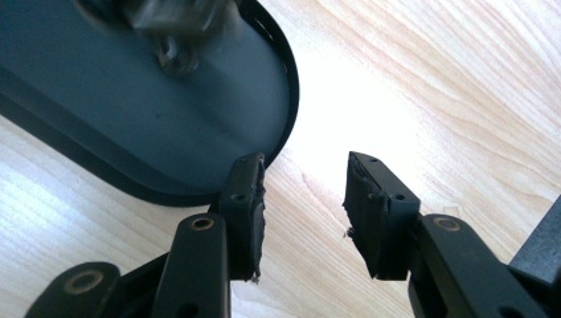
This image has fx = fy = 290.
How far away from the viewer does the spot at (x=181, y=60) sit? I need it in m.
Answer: 0.209 metres
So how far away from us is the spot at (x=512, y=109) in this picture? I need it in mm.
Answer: 250 millimetres
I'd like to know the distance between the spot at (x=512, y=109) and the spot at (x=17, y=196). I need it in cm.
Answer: 40.0 centimetres
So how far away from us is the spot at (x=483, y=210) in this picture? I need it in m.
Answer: 0.254 metres
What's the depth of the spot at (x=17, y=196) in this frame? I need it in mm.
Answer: 204 millimetres
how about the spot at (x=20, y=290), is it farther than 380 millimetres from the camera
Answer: No
